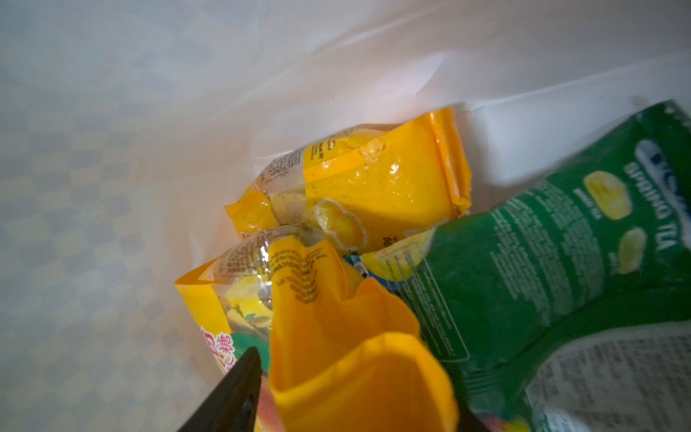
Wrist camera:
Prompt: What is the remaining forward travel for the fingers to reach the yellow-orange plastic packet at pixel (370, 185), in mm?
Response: 57 mm.

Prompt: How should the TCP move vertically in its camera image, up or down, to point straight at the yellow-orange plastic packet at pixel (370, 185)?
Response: Up.

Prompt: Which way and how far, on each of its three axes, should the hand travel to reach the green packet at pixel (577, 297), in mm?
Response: Right: 89 mm; up: 24 mm; forward: 5 mm.

